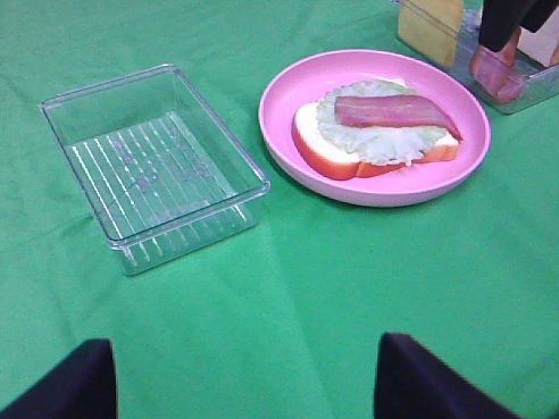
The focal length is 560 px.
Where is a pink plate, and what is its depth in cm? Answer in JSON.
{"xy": [307, 80], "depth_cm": 58.1}
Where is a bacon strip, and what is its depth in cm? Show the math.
Location: (400, 110)
Opposite edges: (335, 104), (450, 118)
Apparent span = sqrt((450 - 335)^2 + (118 - 104)^2) = 116 px
True span: about 10.9 cm
Distance = focal length * true span / apparent span = 560 * 10.9 / 116 = 52.6 cm
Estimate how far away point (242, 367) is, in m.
0.390
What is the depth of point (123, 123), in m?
0.553
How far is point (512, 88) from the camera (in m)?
0.558
